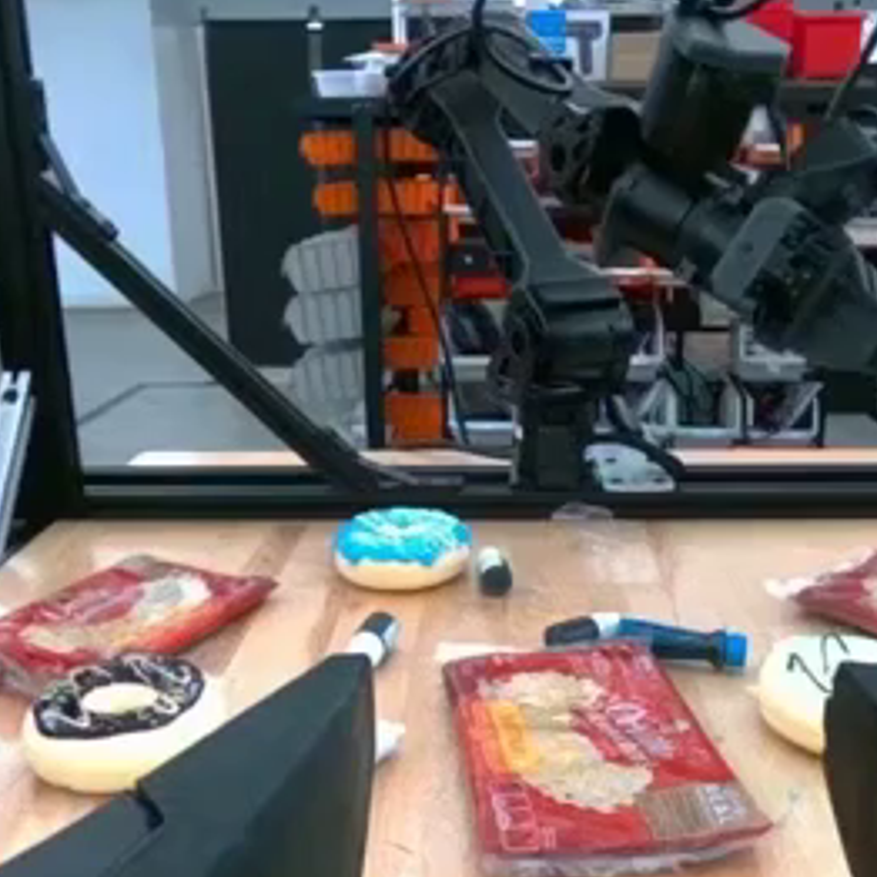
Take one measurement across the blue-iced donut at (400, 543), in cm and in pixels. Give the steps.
Physical size ≈ 7.9 cm
Edge pixels: (336, 548), (470, 548)
Apparent size = 470 − 336 = 134 px
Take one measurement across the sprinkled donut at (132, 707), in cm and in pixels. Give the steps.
Physical size ≈ 7.8 cm
Edge pixels: (36, 775), (193, 666)
Apparent size = √((193 − 36)² + (775 − 666)²) = 191 px
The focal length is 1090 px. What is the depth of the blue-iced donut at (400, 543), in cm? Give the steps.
Depth = focal length × physical size ÷ apparent size = 1090 × 7.9 ÷ 134 = 64.3 cm
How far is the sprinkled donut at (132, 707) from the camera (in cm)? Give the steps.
Depth = focal length × physical size ÷ apparent size = 1090 × 7.8 ÷ 191 = 44.5 cm
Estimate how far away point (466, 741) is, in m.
0.45
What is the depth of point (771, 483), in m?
0.77
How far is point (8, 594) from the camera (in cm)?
64.0
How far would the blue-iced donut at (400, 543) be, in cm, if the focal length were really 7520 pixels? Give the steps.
Depth = focal length × physical size ÷ apparent size = 7520 × 7.9 ÷ 134 = 443.3 cm
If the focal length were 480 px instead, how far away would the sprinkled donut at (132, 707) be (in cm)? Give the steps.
Depth = focal length × physical size ÷ apparent size = 480 × 7.8 ÷ 191 = 19.6 cm
